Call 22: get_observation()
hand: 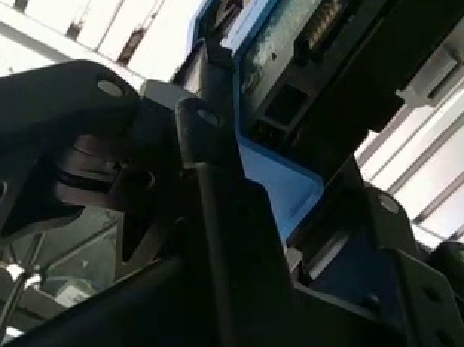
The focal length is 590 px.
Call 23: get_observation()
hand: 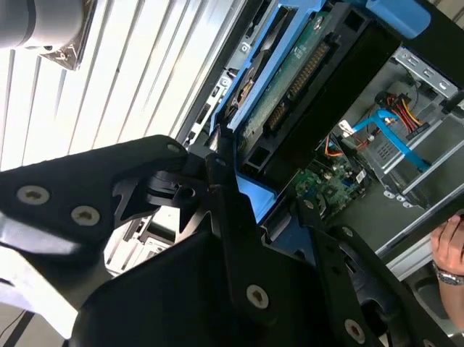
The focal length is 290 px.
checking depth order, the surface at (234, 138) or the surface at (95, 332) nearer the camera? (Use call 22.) Between the surface at (95, 332) and the surface at (234, 138), the nearer to the camera turns out to be the surface at (95, 332).
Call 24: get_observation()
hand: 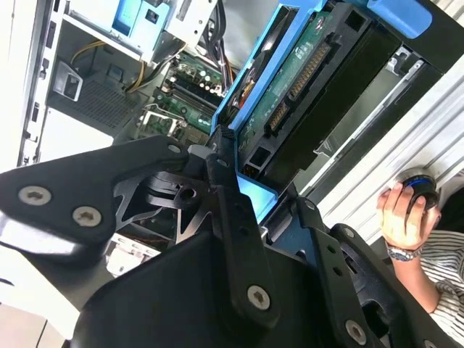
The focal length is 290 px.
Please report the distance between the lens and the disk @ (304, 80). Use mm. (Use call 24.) As far as I can tell, the disk @ (304, 80) is 112mm from the camera.
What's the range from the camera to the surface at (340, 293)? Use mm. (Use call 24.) In camera coordinates, the surface at (340, 293) has a depth of 77mm.
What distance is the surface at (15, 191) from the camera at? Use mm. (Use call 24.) The distance from the camera to the surface at (15, 191) comes out to 64mm.
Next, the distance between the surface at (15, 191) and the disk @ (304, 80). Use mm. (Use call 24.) Going straight from the surface at (15, 191) to the disk @ (304, 80) covers 100mm.
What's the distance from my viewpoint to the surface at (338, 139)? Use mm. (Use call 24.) The estimated depth of the surface at (338, 139) from the camera is 352mm.
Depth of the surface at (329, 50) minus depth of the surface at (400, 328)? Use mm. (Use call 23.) With the surface at (400, 328) set to zero depth, the surface at (329, 50) sits at 21mm.
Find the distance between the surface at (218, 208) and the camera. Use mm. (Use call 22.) The estimated depth of the surface at (218, 208) from the camera is 89mm.
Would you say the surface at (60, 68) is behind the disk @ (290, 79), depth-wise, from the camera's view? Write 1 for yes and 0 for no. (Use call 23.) 1
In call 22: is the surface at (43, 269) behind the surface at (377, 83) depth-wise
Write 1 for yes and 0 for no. 1
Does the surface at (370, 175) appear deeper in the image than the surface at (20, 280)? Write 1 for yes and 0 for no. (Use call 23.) 1
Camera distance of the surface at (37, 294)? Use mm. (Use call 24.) The surface at (37, 294) has a depth from the camera of 64mm.
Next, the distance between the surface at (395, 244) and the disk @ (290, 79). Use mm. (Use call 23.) Measured point to point, the surface at (395, 244) and the disk @ (290, 79) are 382mm apart.
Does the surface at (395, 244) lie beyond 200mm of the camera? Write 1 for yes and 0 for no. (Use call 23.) 1
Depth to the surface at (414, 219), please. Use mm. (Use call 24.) The distance from the camera to the surface at (414, 219) comes out to 499mm.
